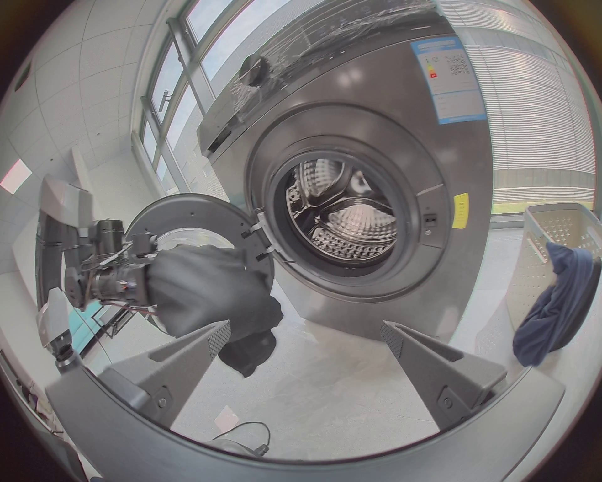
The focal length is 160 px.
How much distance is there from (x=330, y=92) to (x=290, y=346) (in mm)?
785

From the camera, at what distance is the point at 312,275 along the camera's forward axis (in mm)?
465

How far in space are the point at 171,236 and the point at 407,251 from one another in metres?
0.520

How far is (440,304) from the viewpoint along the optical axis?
27.2cm

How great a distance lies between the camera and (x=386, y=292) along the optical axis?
1.135ft

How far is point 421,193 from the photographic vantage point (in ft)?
0.661

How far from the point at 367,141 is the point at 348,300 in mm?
386

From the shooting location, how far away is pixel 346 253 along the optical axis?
495 mm

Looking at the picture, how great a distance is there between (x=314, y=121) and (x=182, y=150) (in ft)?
8.340

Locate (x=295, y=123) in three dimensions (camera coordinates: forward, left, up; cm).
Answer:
(23.7, 1.1, 19.7)

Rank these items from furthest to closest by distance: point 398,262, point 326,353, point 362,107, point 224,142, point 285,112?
1. point 326,353
2. point 224,142
3. point 398,262
4. point 285,112
5. point 362,107

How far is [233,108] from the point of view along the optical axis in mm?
255

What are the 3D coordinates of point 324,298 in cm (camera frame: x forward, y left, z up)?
(49.2, -6.8, -18.1)

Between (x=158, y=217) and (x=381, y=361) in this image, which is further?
(x=381, y=361)

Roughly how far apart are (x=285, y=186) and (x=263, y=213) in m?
0.094

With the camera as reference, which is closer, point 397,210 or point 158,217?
point 397,210

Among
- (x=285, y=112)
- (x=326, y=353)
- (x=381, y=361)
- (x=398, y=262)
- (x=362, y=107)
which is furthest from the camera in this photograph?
(x=326, y=353)

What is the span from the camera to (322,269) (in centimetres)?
43.9

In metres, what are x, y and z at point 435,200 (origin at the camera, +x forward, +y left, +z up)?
(0.192, -0.193, 0.058)

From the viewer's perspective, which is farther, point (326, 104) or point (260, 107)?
point (260, 107)

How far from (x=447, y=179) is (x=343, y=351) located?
598mm

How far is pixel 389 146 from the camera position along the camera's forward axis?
0.621 ft

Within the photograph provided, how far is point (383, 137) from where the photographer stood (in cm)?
18.6
